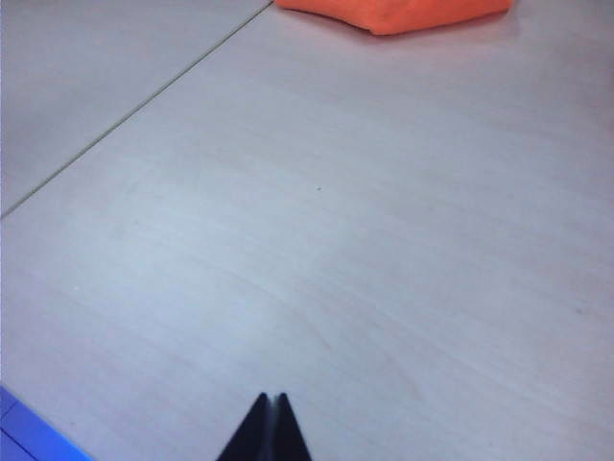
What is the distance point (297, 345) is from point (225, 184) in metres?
0.119

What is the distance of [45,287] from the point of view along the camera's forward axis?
0.241m

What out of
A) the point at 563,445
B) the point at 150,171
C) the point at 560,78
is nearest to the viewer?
the point at 563,445

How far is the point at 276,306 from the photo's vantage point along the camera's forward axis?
0.754ft

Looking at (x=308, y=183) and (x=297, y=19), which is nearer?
(x=308, y=183)

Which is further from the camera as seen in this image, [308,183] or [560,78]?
[560,78]

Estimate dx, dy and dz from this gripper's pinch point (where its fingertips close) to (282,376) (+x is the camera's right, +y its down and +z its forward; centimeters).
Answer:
(-0.5, 3.3, 11.2)

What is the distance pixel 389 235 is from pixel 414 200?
33 millimetres

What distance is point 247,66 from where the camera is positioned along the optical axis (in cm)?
36.0

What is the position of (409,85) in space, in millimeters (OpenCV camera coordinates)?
(75, -111, 339)

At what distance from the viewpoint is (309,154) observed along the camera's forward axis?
0.975 feet

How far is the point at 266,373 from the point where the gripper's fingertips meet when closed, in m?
0.118

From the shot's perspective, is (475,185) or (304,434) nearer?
(304,434)

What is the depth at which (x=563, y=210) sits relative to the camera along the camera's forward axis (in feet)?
0.860

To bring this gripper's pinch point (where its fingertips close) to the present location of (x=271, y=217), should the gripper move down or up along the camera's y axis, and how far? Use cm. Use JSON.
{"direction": "up", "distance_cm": 4.4}

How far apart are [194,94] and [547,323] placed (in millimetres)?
285

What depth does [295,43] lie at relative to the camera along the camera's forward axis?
379mm

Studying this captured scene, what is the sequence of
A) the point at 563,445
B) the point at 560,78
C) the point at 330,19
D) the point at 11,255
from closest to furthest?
the point at 563,445
the point at 11,255
the point at 560,78
the point at 330,19

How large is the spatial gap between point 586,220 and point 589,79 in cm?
14.6

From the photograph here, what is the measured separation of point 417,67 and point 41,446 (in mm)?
344

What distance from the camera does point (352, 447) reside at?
0.189 meters

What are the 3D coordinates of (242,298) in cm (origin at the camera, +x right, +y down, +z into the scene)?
(-3.8, 3.7, 23.3)

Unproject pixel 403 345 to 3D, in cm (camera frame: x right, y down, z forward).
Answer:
(4.5, 5.7, 21.5)

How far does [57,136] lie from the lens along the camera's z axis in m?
0.316

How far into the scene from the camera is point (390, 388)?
0.203 metres

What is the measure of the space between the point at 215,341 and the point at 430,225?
138 millimetres

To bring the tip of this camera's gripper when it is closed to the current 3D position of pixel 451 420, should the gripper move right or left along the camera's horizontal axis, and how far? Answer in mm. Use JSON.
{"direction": "right", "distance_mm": 70}
